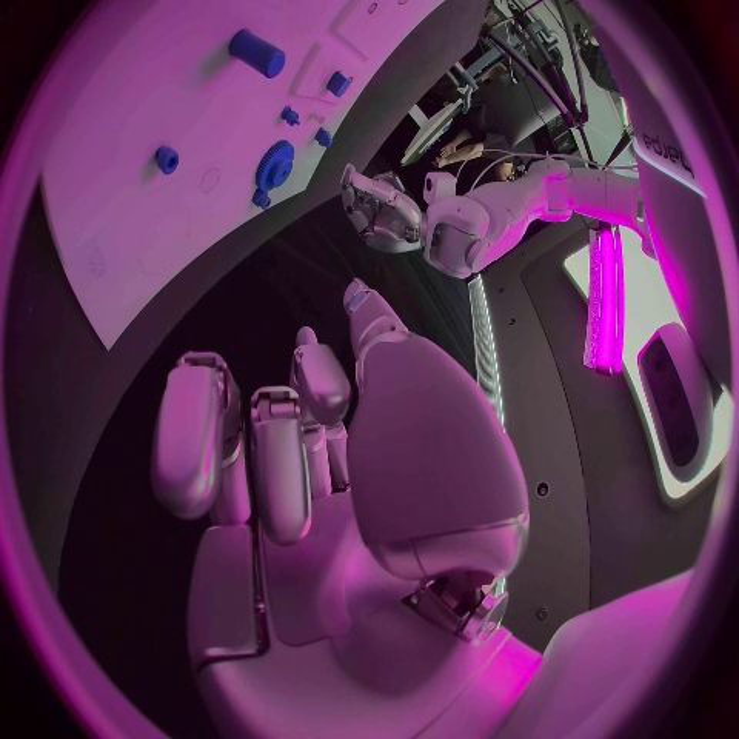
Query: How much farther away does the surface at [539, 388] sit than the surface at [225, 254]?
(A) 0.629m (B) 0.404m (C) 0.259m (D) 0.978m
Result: (D)
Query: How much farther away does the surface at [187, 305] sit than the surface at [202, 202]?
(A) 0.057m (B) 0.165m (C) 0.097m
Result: (C)
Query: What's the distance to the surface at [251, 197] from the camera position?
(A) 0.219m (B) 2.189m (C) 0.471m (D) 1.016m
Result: (A)
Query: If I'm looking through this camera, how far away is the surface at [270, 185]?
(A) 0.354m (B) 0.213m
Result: (B)
